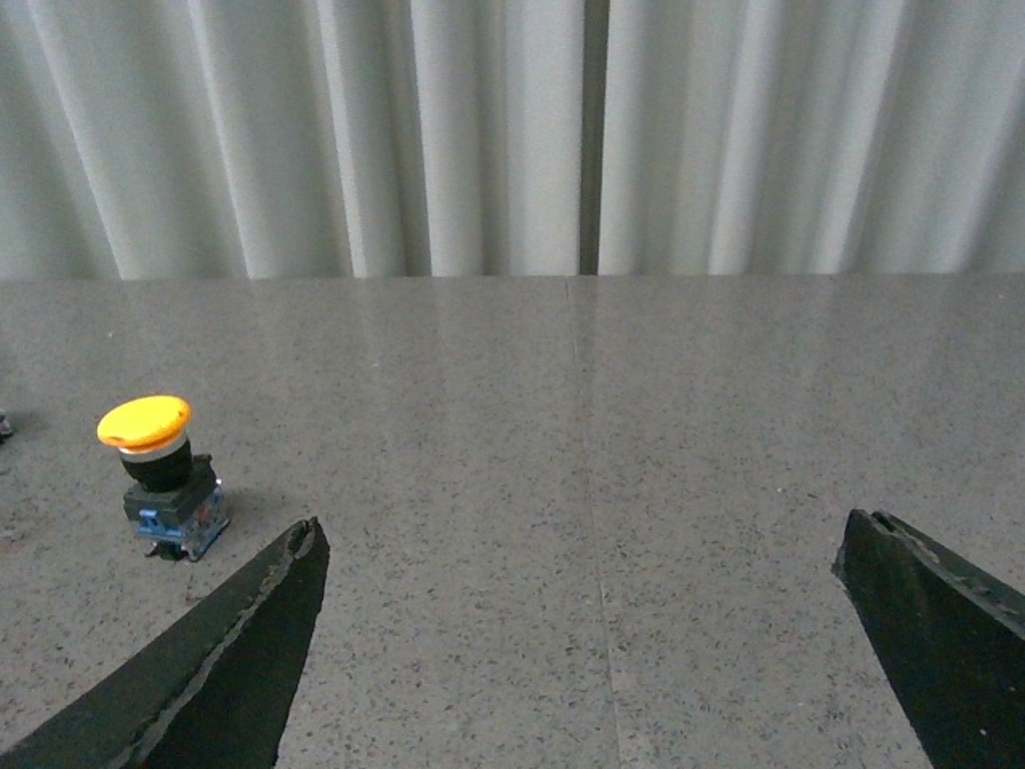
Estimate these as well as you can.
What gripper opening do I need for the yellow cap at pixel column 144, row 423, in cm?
Approximately 4 centimetres.
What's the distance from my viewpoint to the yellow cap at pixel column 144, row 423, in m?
It's roughly 0.29 metres from the lens.
